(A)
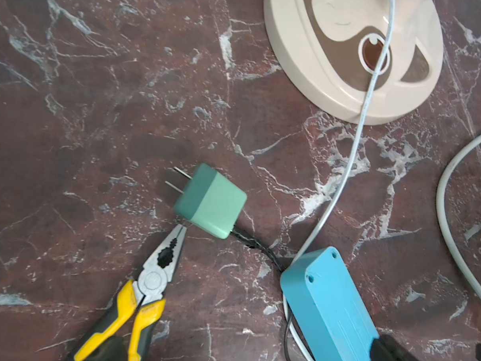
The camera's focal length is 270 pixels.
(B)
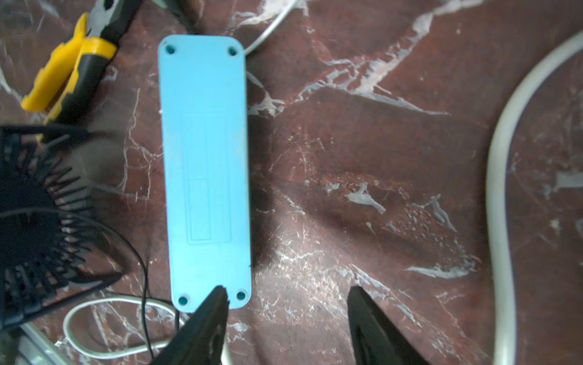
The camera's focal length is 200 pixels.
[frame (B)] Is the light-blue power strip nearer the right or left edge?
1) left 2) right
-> 1
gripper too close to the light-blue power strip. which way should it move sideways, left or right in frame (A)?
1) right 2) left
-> 2
